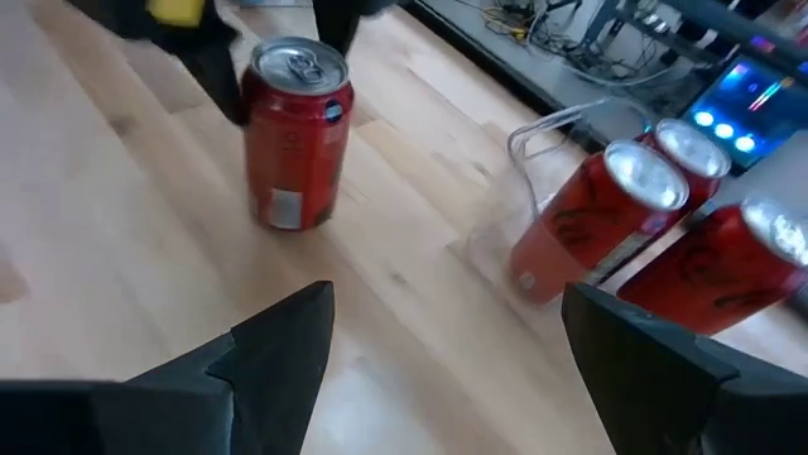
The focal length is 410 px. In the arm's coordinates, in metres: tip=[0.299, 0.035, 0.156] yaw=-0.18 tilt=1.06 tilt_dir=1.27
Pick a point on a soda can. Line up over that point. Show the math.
Soda can: pixel (615, 204)
Spot straight below the gripper: (365, 443)
Gap right in the picture ≈ 0.120 m
Gap up in the picture ≈ 0.105 m
Picture right, in the arm's axes = (cos(yaw), sin(yaw)) = (cos(-0.18), sin(-0.18)) = (0.984, -0.179)
Picture up, in the arm's axes = (-sin(yaw), cos(yaw)) = (0.179, 0.984)
Move = gap right × picture right + gap up × picture up = 0.120 × (0.984, -0.179) + 0.105 × (0.179, 0.984) = (0.137, 0.082) m
New position = tip + move = (0.299, 0.035) + (0.137, 0.082) = (0.436, 0.117) m
Length of the move = √(0.137² + 0.082²) = 0.160 m
Lined up already (within 0.02 m)? 0.160 ≥ 0.02, so no
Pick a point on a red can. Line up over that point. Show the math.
Red can: pixel (296, 84)
Spot straight below the gripper: (365, 443)
Gap right in the picture ≈ -0.065 m
Gap up in the picture ≈ 0.148 m
Picture right, in the arm's axes = (cos(yaw), sin(yaw)) = (cos(-0.18), sin(-0.18)) = (0.984, -0.179)
Picture up, in the arm's axes = (-sin(yaw), cos(yaw)) = (0.179, 0.984)
Move = gap right × picture right + gap up × picture up = -0.065 × (0.984, -0.179) + 0.148 × (0.179, 0.984) = (-0.037, 0.157) m
New position = tip + move = (0.299, 0.035) + (-0.037, 0.157) = (0.262, 0.192) m
Length of the move = √((-0.037)² + 0.157²) = 0.161 m
Lined up already (within 0.02 m)? 0.161 ≥ 0.02, so no
